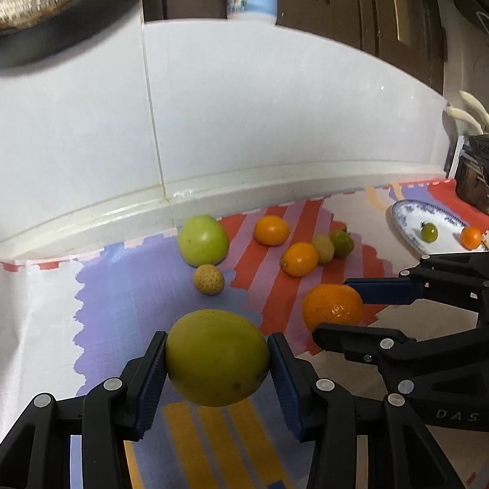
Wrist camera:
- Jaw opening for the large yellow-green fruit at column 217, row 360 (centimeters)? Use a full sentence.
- The real-world width of the large yellow-green fruit at column 217, row 360 is close to 4.6 cm.
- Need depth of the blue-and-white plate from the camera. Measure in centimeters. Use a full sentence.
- From the viewpoint of this photo, the blue-and-white plate is 29.7 cm away.
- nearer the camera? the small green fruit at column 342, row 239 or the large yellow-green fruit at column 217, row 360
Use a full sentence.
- Of the two, the small green fruit at column 342, row 239 and the large yellow-green fruit at column 217, row 360, the one nearest the camera is the large yellow-green fruit.
